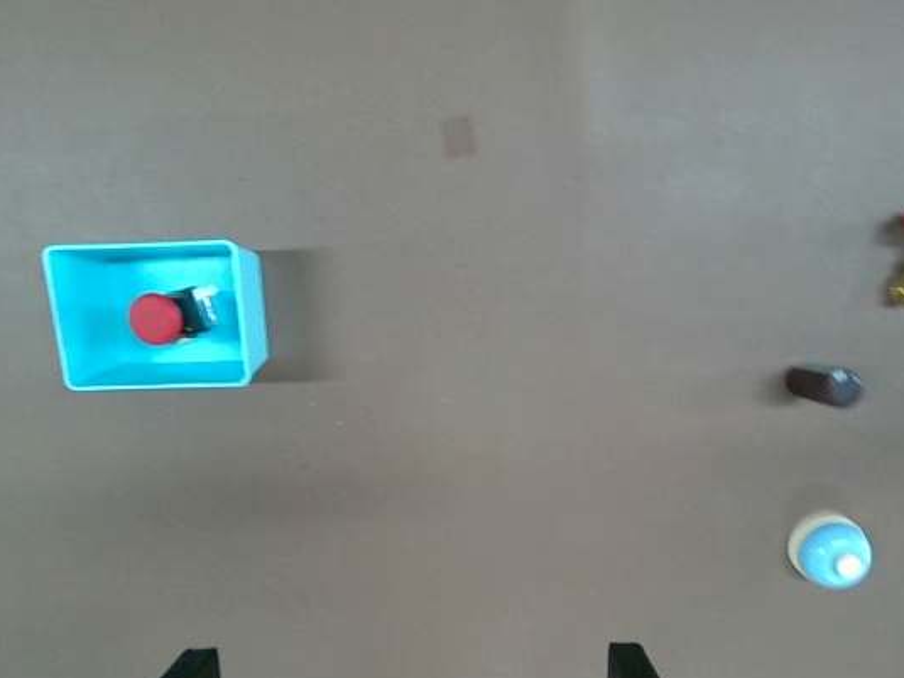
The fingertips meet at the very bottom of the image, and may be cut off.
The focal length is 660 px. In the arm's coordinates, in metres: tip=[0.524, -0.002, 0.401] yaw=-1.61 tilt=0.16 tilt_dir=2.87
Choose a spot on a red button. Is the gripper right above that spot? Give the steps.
Red button: at (156, 320)
Spot straight below the gripper: (465, 370)
Error right in the picture ≈ -0.224 m
Error up in the picture ≈ 0.055 m
Picture right, in the arm's axes = (cos(yaw), sin(yaw)) = (cos(-1.61), sin(-1.61)) = (-0.039, -0.999)
Picture up, in the arm's axes = (-sin(yaw), cos(yaw)) = (0.999, -0.039)
Move = error right × picture right + error up × picture up = -0.224 × (-0.039, -0.999) + 0.055 × (0.999, -0.039) = (0.064, 0.222) m
Goal = tip + move = (0.524, -0.002) + (0.064, 0.222) = (0.588, 0.220) m
Distance to move = √(0.064² + 0.222²) = 0.231 m
Lined up (within 0.02 m)? 0.231 ≥ 0.02, so no
